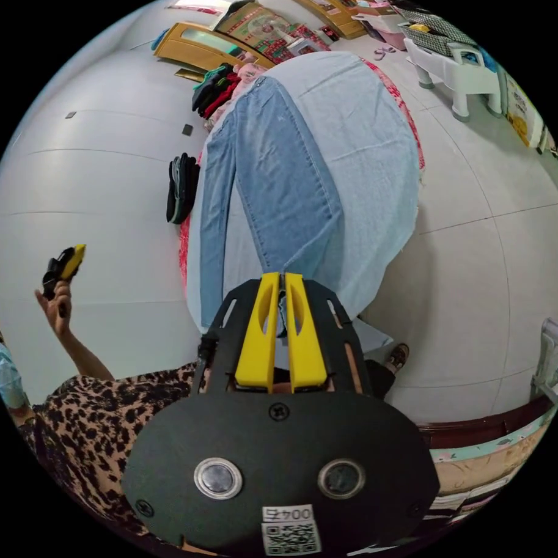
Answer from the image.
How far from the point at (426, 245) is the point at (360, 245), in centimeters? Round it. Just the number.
74
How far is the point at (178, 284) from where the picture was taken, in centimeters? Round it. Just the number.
111
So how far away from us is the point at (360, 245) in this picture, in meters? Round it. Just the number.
0.27
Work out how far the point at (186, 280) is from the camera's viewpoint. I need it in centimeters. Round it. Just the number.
99
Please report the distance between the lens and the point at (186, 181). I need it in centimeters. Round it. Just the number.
83
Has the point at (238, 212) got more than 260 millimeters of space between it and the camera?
Yep
